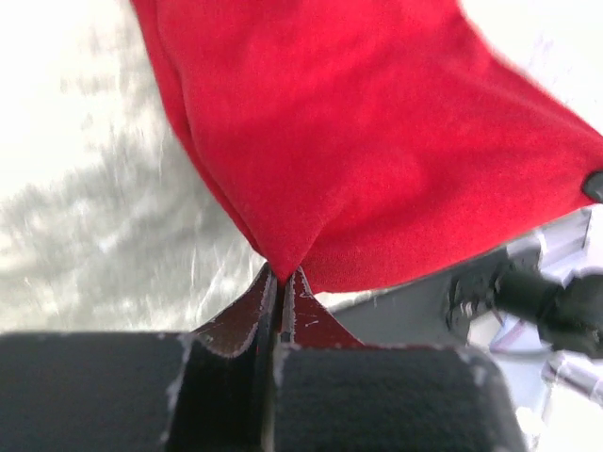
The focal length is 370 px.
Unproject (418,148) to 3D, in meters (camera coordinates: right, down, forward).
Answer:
(0.070, -0.047, 0.218)

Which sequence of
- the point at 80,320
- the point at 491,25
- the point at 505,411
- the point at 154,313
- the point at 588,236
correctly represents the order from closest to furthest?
the point at 505,411
the point at 80,320
the point at 154,313
the point at 491,25
the point at 588,236

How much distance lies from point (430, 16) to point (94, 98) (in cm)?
23.4

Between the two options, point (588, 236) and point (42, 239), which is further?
point (588, 236)

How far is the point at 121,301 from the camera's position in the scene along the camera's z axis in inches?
8.40

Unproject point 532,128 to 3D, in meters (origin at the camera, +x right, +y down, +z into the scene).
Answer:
(0.142, -0.061, 0.223)

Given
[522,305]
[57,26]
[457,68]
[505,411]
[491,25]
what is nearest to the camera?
[505,411]

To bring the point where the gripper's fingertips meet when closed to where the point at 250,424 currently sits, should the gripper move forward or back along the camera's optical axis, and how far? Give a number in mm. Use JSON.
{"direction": "back", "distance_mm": 83}

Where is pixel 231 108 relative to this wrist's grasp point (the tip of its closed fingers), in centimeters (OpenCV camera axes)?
(-3.0, -8.0, 4.2)

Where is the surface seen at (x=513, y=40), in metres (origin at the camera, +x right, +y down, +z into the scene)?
(0.216, -0.190, 0.368)

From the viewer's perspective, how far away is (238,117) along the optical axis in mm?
193

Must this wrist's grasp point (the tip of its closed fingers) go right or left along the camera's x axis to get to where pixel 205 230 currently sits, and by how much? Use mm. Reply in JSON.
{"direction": "left", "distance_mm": 53}

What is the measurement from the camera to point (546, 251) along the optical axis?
548mm

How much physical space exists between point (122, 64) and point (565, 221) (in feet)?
2.06

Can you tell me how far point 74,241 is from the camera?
0.19 meters

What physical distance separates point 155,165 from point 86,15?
7.6 centimetres

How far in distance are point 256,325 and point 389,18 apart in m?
0.24

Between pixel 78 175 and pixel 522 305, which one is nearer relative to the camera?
pixel 78 175

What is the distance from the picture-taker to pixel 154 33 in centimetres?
18.4

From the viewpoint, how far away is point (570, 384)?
0.64m

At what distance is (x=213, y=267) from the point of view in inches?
9.52

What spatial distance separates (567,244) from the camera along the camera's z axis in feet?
1.93

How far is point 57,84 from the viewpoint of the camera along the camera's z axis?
171 mm

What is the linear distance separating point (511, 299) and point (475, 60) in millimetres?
292

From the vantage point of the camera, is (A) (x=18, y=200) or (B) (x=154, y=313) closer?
(A) (x=18, y=200)

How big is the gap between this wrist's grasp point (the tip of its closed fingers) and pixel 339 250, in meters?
0.03

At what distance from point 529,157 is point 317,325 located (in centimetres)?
19.7
